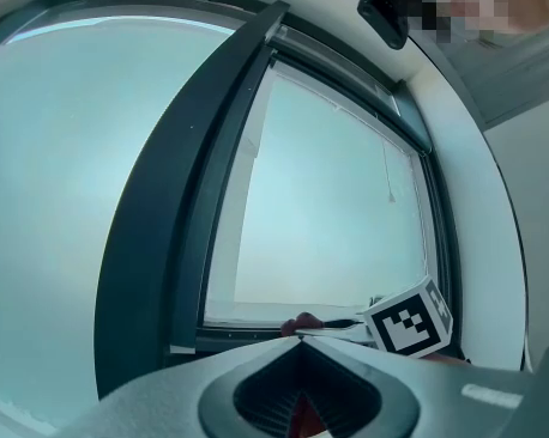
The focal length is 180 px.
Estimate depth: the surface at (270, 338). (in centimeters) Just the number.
24.0
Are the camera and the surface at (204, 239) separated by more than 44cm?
Nope
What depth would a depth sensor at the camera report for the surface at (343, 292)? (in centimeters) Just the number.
38.1
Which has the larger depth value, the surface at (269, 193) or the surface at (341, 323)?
surface at (269, 193)
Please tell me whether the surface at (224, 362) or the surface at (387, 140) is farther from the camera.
surface at (387, 140)
